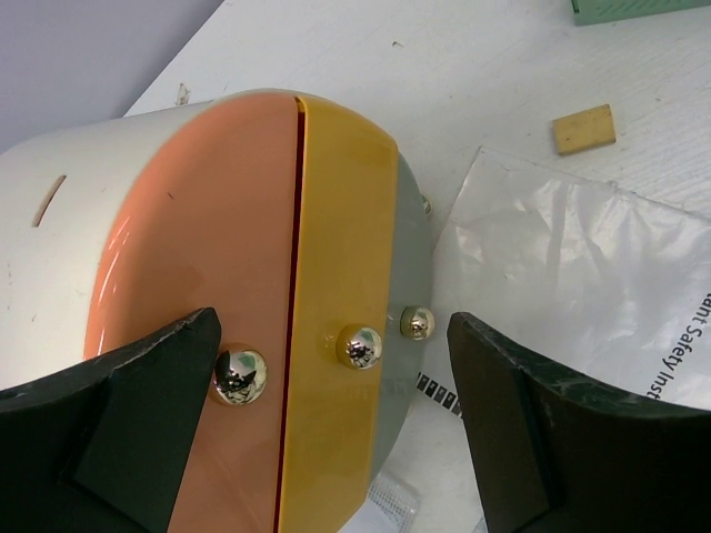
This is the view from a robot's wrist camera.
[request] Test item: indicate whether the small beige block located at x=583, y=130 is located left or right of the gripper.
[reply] right
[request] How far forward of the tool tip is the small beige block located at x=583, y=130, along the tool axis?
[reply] 6.1 in
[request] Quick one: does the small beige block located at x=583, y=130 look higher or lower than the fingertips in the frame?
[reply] higher
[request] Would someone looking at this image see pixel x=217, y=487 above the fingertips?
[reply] no
